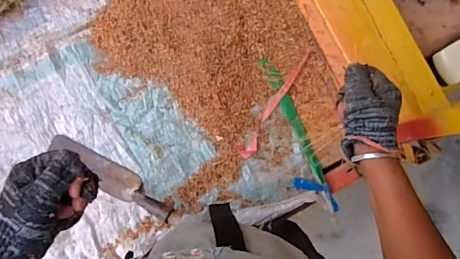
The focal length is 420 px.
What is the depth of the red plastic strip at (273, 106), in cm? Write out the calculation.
Endpoints: (310, 49), (242, 158)
Actual span ≈ 24.5 cm
Span in pixels = √((310 − 242)² + (158 − 49)²) = 128 px
Distance = focal length × actual span ÷ span in pixels = 420 × 24.5 ÷ 128 = 80.4 cm
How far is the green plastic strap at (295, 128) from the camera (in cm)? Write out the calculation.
Endpoints: (265, 59), (324, 183)
Actual span ≈ 26.5 cm
Span in pixels = √((324 − 265)² + (183 − 59)²) = 137 px
Distance = focal length × actual span ÷ span in pixels = 420 × 26.5 ÷ 137 = 81.2 cm
